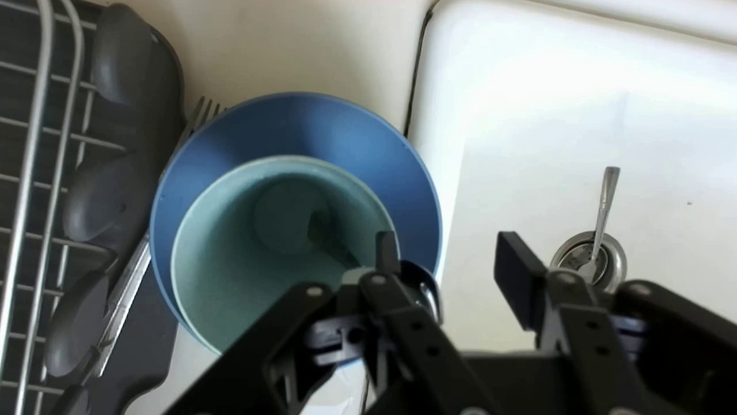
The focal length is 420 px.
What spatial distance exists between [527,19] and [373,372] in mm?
287

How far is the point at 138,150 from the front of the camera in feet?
0.843

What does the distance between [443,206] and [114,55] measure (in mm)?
226

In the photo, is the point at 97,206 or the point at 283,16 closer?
the point at 97,206

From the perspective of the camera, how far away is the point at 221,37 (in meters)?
0.291

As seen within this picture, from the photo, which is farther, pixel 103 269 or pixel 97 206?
pixel 103 269

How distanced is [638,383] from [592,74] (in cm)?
30.6

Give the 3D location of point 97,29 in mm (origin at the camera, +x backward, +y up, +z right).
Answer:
(-161, 69, -104)

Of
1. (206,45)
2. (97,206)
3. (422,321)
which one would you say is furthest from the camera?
(206,45)

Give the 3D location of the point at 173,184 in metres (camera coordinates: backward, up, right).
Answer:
(-0.240, 0.015, -0.112)

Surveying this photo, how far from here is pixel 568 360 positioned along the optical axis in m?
0.089

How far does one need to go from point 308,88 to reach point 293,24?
4.5 cm

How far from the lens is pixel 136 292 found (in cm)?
27.9

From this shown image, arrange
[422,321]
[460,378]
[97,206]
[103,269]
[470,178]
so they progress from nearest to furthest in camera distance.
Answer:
[460,378], [422,321], [97,206], [103,269], [470,178]

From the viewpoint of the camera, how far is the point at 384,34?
1.005 ft

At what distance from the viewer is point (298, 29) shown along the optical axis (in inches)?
11.74

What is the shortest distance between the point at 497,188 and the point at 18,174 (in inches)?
17.96

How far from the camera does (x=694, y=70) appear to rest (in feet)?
1.064

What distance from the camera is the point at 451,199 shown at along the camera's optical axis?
0.323 m

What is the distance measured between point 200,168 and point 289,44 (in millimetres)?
114

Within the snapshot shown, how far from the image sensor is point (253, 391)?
0.084 meters

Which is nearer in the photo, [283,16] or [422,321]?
[422,321]

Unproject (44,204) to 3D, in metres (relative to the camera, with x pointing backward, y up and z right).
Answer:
(-0.244, 0.003, -0.189)
